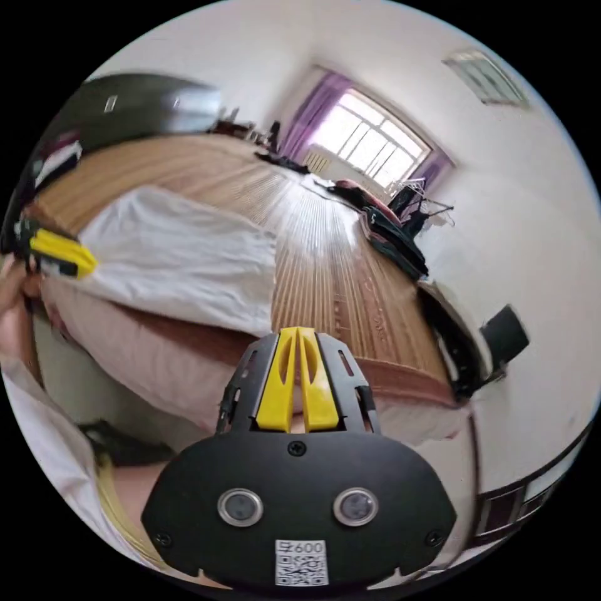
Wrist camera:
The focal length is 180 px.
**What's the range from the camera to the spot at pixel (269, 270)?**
Roughly 411 mm from the viewpoint.

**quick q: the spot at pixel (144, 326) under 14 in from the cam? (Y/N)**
Y

